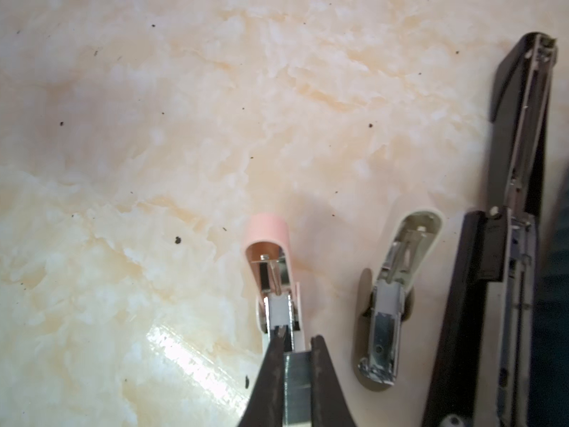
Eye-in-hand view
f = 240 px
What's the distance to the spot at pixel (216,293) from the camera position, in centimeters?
17.1 centimeters.
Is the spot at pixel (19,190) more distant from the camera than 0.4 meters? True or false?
False.
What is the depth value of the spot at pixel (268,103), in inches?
8.2 inches.
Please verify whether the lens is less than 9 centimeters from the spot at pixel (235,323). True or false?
False.
